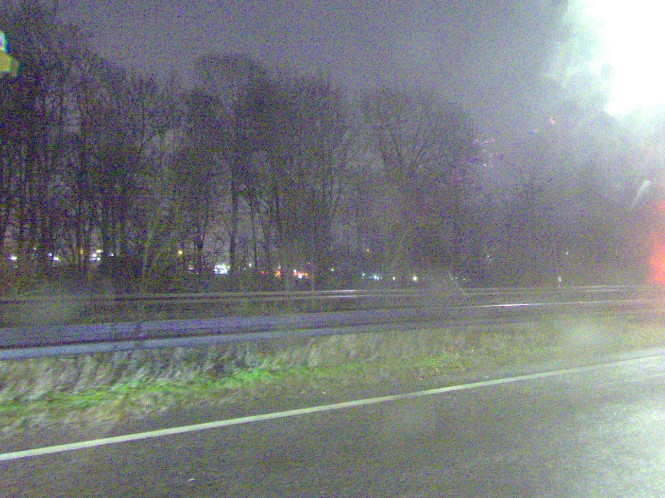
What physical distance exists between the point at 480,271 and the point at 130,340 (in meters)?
62.7

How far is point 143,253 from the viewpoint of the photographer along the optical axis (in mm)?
21621

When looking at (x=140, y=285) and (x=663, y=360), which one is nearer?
(x=663, y=360)

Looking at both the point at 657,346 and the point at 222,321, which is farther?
the point at 657,346

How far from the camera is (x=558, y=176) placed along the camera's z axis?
56.7 m

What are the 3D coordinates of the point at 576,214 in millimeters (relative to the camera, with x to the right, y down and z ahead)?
(26240, -3572, 54704)

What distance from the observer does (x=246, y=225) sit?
33262 millimetres

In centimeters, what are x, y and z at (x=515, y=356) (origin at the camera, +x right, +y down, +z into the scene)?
(275, 155, 757)

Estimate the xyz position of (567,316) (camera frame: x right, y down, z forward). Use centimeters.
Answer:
(483, 133, 1038)

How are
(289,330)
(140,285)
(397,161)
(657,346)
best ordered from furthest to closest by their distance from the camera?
(397,161) > (140,285) > (657,346) > (289,330)

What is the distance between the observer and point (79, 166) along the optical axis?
39.5 meters

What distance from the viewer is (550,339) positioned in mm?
9117

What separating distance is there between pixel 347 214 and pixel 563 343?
23.1m

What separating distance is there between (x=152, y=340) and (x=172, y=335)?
0.23 metres

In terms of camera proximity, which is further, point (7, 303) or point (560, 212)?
point (560, 212)

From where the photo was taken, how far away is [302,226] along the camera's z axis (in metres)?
25.8

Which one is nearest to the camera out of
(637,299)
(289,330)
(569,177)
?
(289,330)

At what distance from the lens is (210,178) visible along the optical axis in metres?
23.3

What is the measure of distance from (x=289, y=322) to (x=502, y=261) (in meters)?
50.9

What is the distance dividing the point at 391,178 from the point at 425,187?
1.66 metres

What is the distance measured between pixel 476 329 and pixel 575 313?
235 cm

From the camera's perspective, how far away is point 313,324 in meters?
6.76

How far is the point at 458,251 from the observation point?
58052mm
